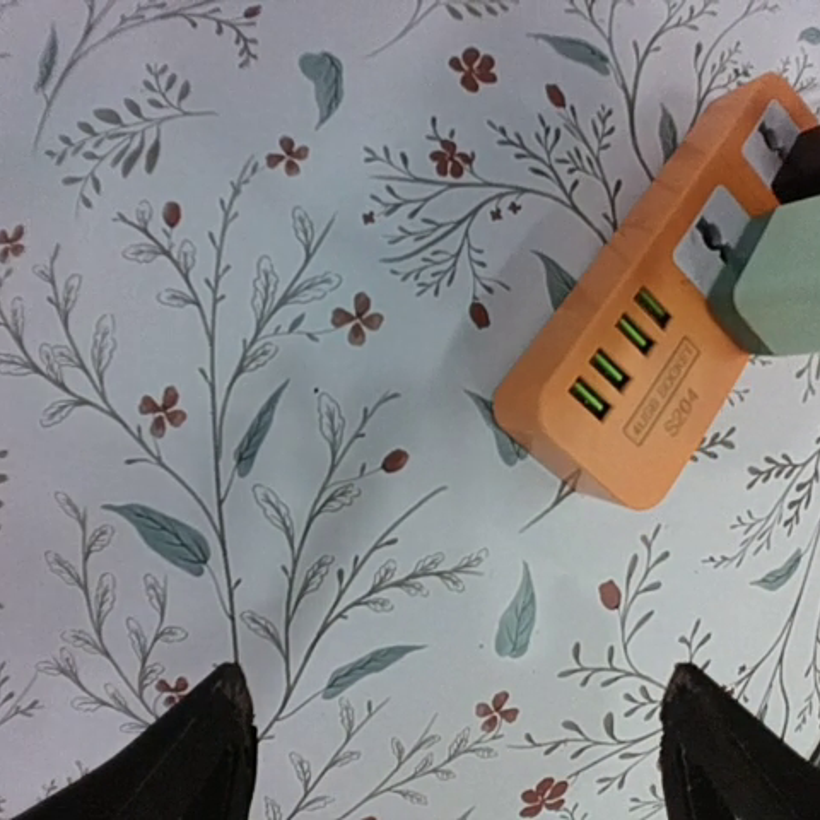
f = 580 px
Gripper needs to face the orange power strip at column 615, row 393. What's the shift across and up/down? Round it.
4 cm to the right, 3 cm up.
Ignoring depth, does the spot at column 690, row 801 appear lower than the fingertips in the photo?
Yes.
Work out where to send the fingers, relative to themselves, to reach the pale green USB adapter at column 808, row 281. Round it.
8 cm to the right, 6 cm up, 6 cm forward.
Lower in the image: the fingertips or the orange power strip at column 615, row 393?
The fingertips.
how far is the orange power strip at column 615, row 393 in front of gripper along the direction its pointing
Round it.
7 cm.
